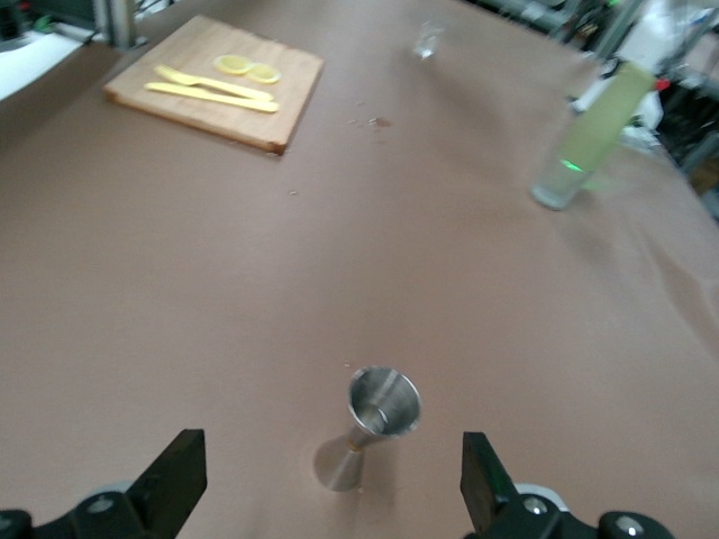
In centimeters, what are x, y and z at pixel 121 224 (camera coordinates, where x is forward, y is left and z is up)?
(44.4, 24.8, 5.2)

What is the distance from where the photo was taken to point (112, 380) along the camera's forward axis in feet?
1.119

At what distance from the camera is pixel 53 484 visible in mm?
286

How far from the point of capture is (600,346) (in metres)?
0.545

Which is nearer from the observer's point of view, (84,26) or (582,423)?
(582,423)

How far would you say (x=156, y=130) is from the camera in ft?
1.832

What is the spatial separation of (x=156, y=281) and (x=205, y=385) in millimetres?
119

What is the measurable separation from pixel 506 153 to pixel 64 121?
2.332ft

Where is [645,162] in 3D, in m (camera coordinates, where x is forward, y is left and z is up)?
(1.041, -0.680, 0.270)

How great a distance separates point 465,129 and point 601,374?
53.2 cm

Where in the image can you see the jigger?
[378,420]

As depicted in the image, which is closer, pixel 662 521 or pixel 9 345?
pixel 9 345

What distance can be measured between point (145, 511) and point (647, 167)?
1209 millimetres

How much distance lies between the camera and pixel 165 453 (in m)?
0.130

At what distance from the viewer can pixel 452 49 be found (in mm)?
1169

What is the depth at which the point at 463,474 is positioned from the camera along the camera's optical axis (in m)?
0.149

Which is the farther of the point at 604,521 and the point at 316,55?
the point at 316,55

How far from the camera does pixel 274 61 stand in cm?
75.3
